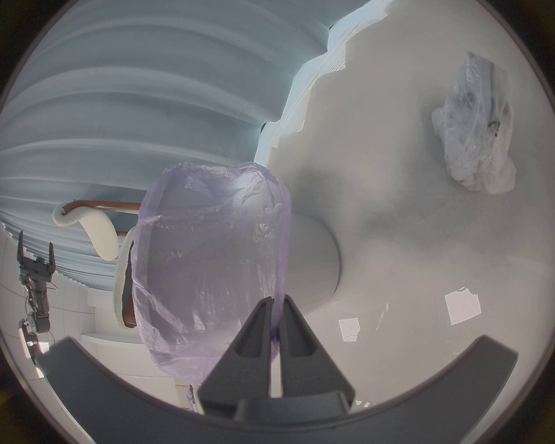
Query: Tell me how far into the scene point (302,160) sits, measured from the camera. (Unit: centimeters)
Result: 33.0
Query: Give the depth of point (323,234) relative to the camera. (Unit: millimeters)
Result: 227
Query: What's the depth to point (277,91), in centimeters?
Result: 33.0
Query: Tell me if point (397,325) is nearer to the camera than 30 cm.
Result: Yes
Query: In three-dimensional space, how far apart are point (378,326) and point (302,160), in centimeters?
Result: 34.3
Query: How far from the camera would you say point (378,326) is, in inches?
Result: 6.0
